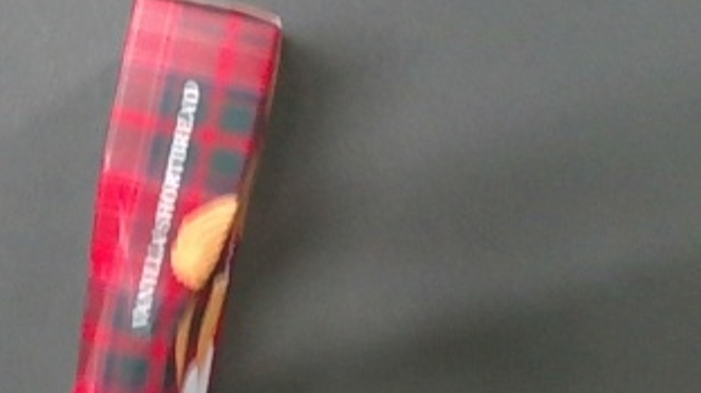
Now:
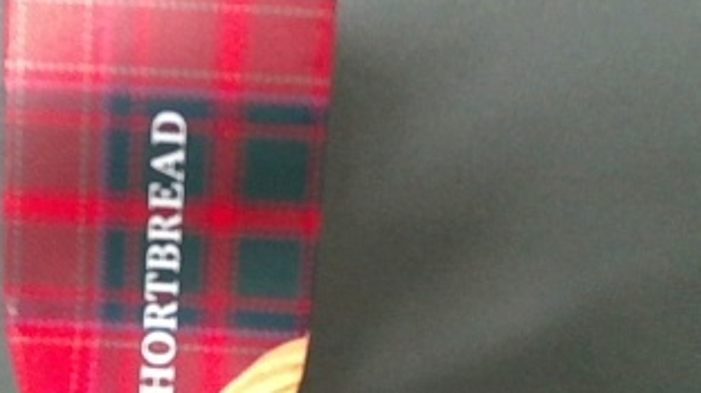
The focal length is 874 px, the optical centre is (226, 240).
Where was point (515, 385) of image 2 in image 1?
[396, 265]
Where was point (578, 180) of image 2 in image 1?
[449, 134]
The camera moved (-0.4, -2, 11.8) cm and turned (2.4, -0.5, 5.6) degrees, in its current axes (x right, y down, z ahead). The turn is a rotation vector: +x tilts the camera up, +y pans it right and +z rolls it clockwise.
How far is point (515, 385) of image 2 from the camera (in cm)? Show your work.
In image 1: (396, 265)
Lens distortion: small
Without the rotation = (396, 265) rotated by (-2.4, 0.5, -5.6) degrees = (408, 285)
Disparity in x = 408 - 515 = -107 px
Pixels from centre = 408 - 226 = 182 px
Depth = (focal length * move right - pixels from centre * move ahead) / disparity = (874 * (-0.4) - 182 * 11.8) / (-107) = (-349.6 - 2147.6) / (-107) = -2497.2 / (-107) = 23.3 cm
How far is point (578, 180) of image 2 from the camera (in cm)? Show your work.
In image 1: (449, 134)
Lens distortion: small
Without the rotation = (449, 134) rotated by (-2.4, 0.5, -5.6) degrees = (446, 149)
Disparity in x = 446 - 578 = -132 px
Pixels from centre = 446 - 226 = 220 px
Depth = (focal length * move right - pixels from centre * move ahead) / disparity = (874 * (-0.4) - 220 * 11.8) / (-132) = (-349.6 - 2596) / (-132) = -2945.6 / (-132) = 22.3 cm
